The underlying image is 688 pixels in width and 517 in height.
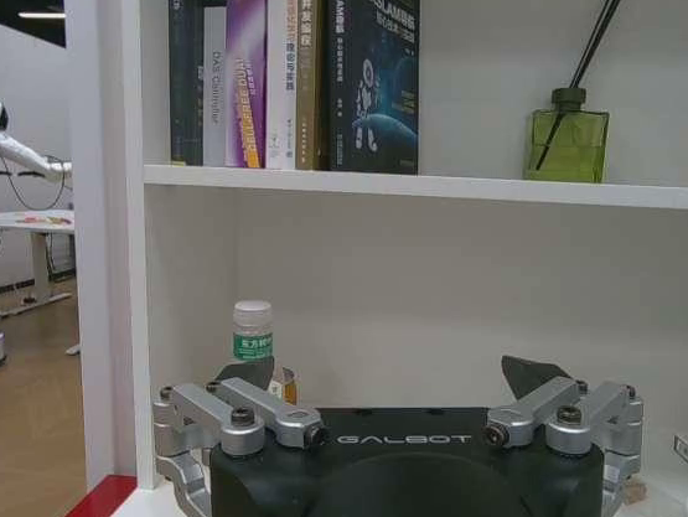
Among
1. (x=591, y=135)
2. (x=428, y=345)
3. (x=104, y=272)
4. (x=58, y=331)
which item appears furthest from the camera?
(x=58, y=331)

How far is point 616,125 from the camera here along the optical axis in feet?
1.95

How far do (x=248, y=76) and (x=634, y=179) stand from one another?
47.9 cm

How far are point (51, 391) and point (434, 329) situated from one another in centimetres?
231.7

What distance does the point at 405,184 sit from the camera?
41.6cm

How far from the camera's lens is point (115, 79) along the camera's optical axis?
698 mm

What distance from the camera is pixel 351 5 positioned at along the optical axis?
1.505 feet

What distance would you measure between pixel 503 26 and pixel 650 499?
569mm

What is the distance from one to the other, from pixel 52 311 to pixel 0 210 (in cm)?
91.6

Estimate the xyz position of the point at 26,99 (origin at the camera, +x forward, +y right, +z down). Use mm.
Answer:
(4112, -2623, -1317)

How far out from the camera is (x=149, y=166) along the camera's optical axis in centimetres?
45.5

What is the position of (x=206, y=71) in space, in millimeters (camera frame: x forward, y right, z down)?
(509, -142, -194)

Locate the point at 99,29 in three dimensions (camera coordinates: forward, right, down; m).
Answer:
(0.685, -0.339, -0.319)

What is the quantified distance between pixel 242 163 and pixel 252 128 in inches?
1.44

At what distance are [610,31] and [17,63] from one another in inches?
186.33

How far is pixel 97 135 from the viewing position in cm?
70.8

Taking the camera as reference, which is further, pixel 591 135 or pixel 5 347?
pixel 5 347

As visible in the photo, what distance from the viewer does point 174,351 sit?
1.748 ft

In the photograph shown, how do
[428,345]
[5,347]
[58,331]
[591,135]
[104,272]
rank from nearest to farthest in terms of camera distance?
[591,135], [428,345], [104,272], [5,347], [58,331]

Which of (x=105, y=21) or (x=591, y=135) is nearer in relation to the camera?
(x=591, y=135)

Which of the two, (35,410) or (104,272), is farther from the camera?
(35,410)

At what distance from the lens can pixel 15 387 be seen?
94.16 inches

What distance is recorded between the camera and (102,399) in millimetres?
774
